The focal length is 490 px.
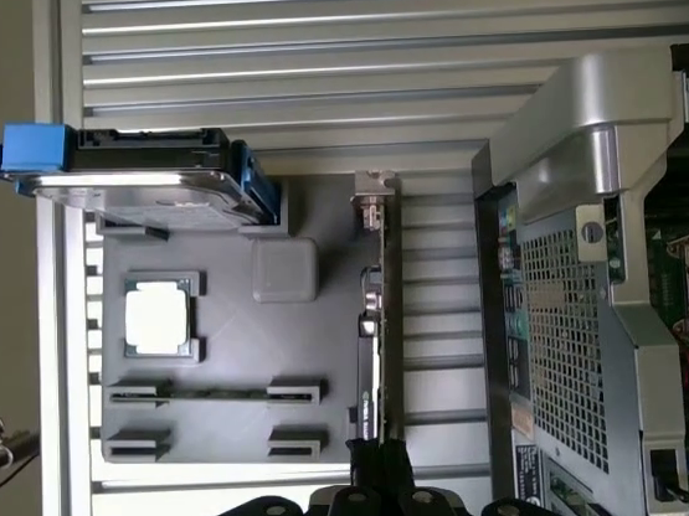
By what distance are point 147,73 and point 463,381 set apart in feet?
1.089

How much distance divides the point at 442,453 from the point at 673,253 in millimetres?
214

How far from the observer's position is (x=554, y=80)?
0.709 feet

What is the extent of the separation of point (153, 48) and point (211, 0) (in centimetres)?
5.8

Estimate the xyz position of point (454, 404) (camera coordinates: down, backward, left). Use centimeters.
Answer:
(10.7, -35.3, -8.0)

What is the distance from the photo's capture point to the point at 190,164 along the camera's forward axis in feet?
0.683

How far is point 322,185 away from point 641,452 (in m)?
0.253

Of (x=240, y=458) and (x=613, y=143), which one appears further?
(x=240, y=458)

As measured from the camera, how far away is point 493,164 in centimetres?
30.7

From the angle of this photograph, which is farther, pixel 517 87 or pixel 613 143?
pixel 517 87

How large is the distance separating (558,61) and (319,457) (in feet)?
1.102

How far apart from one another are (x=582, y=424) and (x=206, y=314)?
249 mm

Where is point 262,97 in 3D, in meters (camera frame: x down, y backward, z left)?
(-0.121, -0.371, 0.062)

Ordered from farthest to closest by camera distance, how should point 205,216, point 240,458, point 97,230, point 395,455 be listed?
point 240,458, point 97,230, point 205,216, point 395,455

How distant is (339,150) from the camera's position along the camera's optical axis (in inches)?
14.45

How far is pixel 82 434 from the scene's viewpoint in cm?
35.3

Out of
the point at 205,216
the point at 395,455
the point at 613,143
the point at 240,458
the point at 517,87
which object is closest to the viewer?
the point at 395,455

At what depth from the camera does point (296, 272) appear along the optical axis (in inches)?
8.39

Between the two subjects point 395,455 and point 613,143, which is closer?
point 395,455

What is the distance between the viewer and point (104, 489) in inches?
13.90

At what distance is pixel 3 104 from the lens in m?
1.244

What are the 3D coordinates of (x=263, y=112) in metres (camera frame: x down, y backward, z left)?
(-0.110, -0.370, 0.061)

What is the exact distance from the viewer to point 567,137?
0.690 feet
